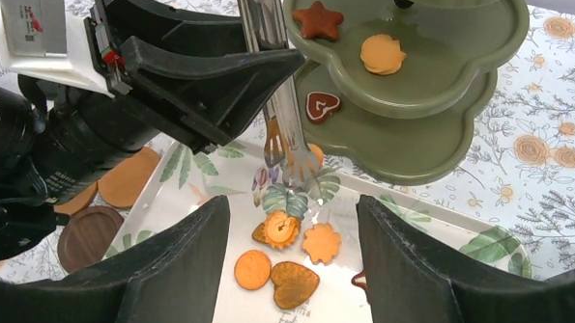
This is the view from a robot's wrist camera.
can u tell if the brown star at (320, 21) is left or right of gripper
Right.

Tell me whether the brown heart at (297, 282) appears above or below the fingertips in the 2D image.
Below.

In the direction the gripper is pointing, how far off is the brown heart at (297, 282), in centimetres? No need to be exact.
Approx. 8 centimetres.

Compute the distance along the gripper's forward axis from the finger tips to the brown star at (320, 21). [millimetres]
Approx. 260 millimetres.

